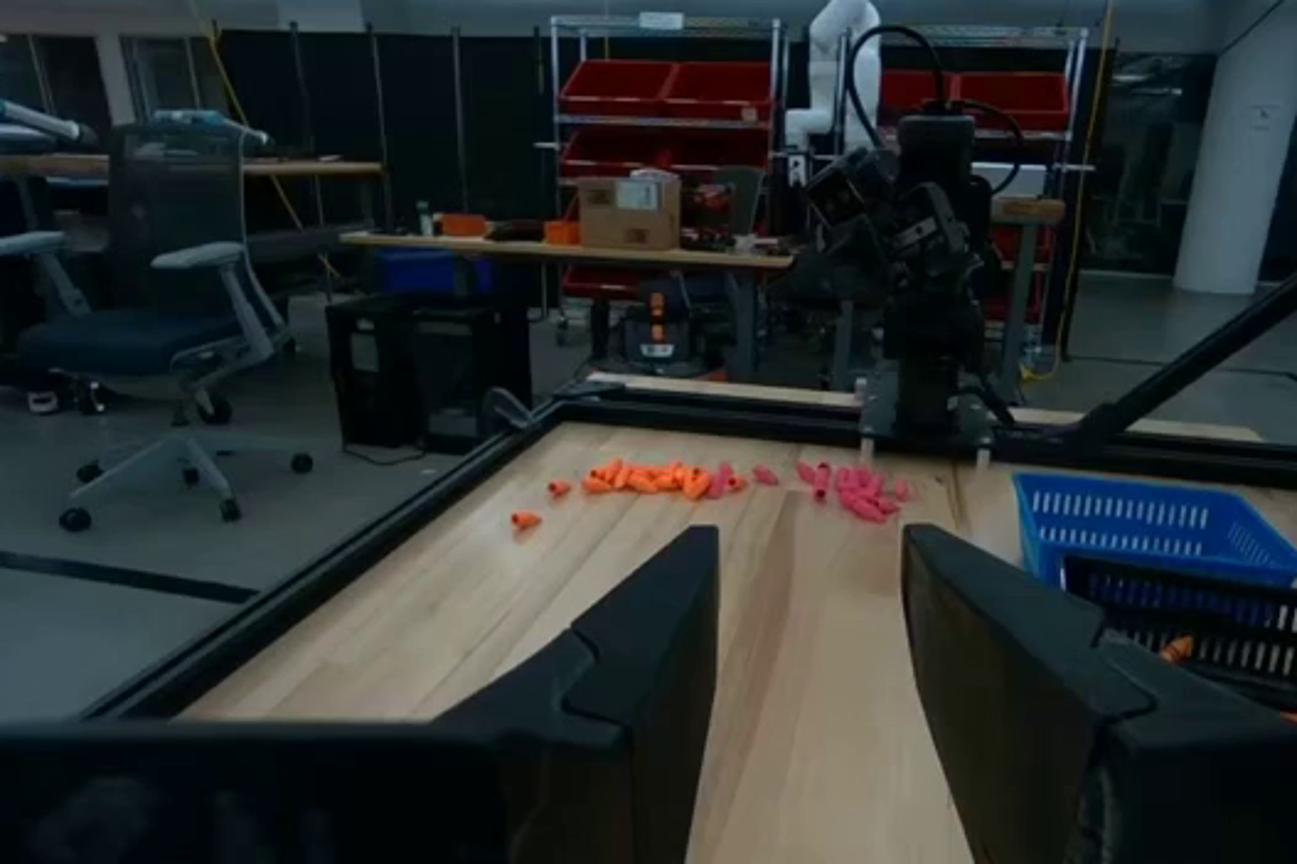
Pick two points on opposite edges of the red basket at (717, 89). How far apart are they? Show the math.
Actual size ≈ 47.2 cm
Edge pixels: (668, 90), (769, 93)
Size in pixels = √((769 − 668)² + (93 − 90)²) = 101 px
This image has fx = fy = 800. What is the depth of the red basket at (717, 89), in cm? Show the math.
Distance = focal length × actual size ÷ size in pixels = 800 × 47.2 ÷ 101 = 373.9 cm
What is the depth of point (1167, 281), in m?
5.24
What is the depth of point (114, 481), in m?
2.49
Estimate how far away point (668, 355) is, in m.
2.64
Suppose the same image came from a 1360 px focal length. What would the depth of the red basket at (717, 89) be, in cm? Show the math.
Distance = focal length × actual size ÷ size in pixels = 1360 × 47.2 ÷ 101 = 635.6 cm
